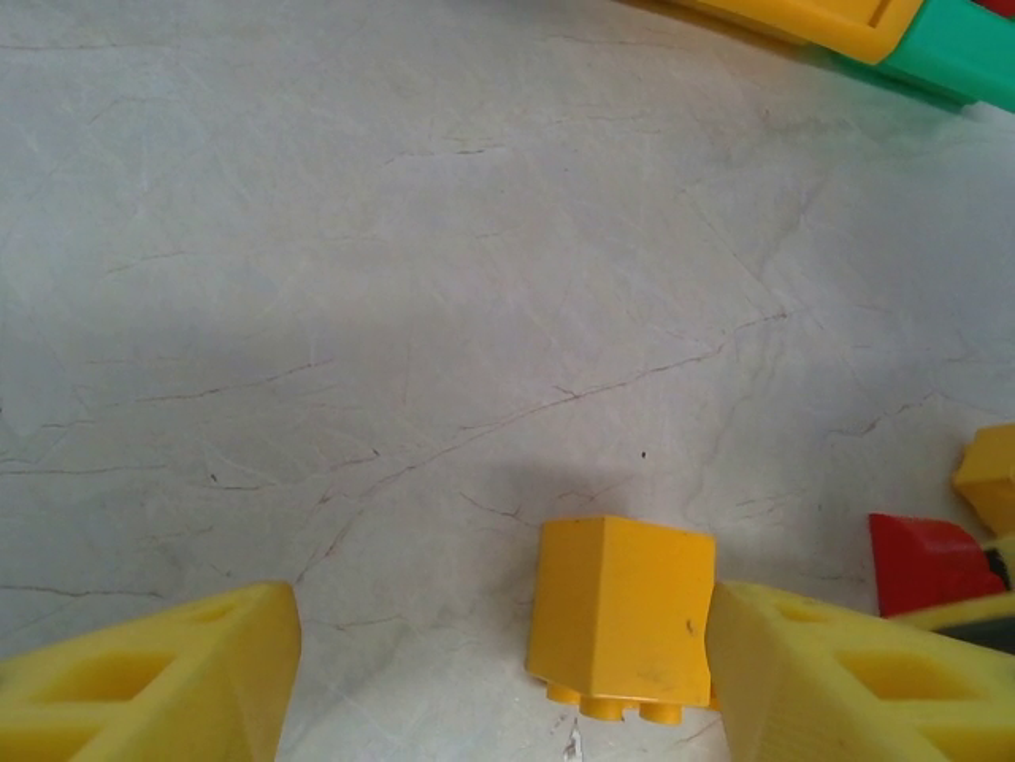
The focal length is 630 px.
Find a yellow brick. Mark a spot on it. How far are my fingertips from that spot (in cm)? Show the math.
Where the fingertips would meet: at (503, 618), depth ~ 9.3 cm
Yellow brick: at (622, 616), depth ~ 13.6 cm
Forward = object depth - fingertip depth = 13.6 - 9.3 = 4.3 cm
Right of the fingertips ~ 2.6 cm
Down from the fingertips ~ 1.6 cm
Straight-line distance = sqrt(forward**2 + right**2 + down**2) = sqrt(4.3**2 + 2.6**2 + 1.6**2) = 5.3 cm
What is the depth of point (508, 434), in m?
0.171
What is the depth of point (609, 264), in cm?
19.9
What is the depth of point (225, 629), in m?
0.074
